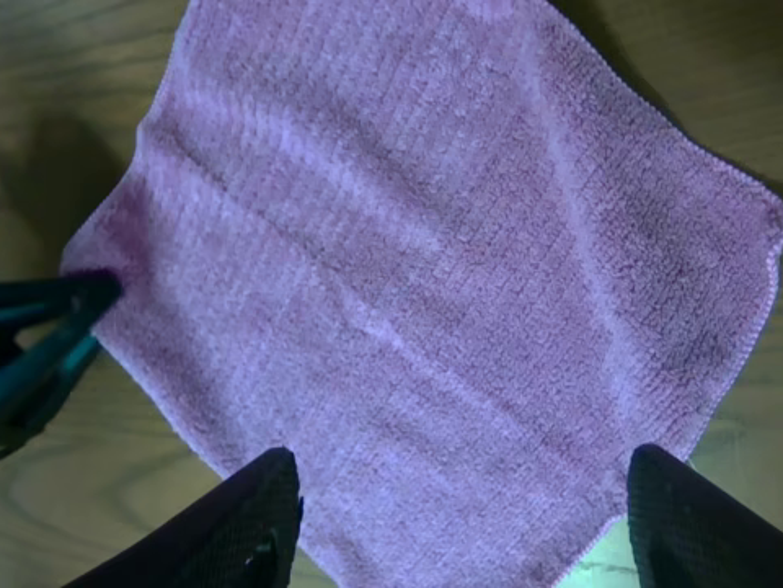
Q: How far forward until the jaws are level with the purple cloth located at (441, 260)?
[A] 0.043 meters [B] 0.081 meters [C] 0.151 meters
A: [C] 0.151 meters
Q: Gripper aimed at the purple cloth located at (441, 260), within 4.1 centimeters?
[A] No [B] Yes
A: [B] Yes
